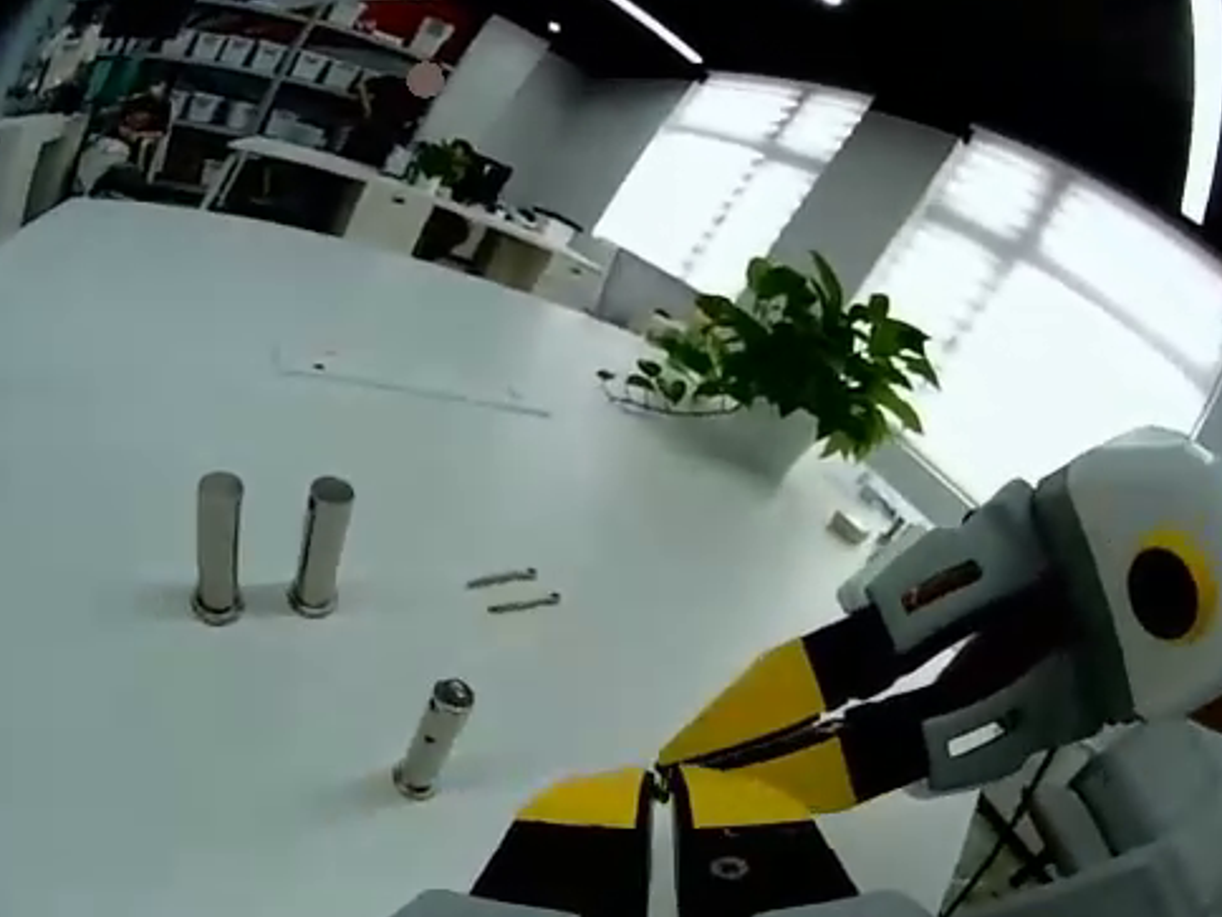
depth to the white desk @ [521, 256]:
3.126 m
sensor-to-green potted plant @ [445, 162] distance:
2.498 m
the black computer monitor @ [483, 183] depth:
2.971 m
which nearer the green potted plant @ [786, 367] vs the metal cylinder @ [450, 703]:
the metal cylinder
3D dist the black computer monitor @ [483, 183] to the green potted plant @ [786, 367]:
3.386 m
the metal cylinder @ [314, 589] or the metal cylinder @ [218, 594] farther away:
the metal cylinder @ [314, 589]
